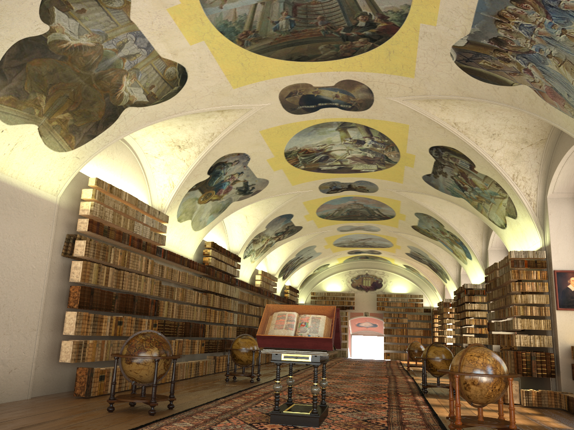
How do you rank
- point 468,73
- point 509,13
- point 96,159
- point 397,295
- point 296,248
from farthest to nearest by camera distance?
point 397,295
point 296,248
point 96,159
point 468,73
point 509,13

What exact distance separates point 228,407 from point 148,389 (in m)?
3.60

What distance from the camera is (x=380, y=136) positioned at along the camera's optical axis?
1491 cm

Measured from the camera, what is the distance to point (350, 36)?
10136mm

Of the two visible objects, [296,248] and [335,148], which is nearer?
[335,148]

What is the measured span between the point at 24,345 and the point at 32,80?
5.10 m

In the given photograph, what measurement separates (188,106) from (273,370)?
12.8m

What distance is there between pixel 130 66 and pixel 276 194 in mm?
10466

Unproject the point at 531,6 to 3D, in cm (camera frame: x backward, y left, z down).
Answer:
(-760, -373, -334)

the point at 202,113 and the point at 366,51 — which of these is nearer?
the point at 366,51

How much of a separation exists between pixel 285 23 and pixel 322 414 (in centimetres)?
735

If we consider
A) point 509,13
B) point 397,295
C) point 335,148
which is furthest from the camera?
point 397,295

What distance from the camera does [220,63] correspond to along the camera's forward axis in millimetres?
10892

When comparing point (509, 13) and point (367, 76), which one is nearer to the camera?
point (509, 13)

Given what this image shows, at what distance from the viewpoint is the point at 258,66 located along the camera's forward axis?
11283 mm

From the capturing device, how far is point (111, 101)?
1048 cm

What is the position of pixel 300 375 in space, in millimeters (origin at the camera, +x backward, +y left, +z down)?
(-18371, -508, 5569)

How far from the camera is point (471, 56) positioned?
953cm

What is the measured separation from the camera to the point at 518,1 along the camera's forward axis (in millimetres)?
7669

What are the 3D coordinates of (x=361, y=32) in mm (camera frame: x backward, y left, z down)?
(-9947, -1486, -3862)

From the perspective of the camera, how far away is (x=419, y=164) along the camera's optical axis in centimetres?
1613

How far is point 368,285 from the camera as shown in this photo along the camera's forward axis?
127 ft

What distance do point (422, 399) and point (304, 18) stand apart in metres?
9.29
